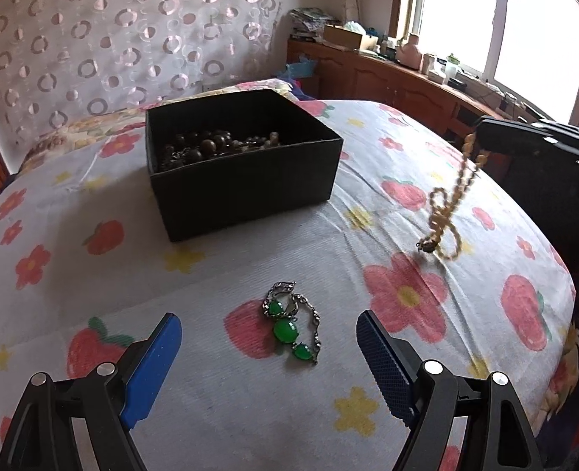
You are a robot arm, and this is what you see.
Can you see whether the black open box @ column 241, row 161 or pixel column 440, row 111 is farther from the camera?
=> Looks like pixel column 440, row 111.
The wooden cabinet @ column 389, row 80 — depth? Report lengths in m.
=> I'd estimate 1.251 m.
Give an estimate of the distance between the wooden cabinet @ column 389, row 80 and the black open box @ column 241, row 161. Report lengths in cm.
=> That's roughly 153.3 cm.
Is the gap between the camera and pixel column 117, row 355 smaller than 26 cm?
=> Yep
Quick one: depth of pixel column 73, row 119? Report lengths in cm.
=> Estimated at 127.8 cm.
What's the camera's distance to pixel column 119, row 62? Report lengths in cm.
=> The camera is 122.9 cm from pixel column 119, row 62.
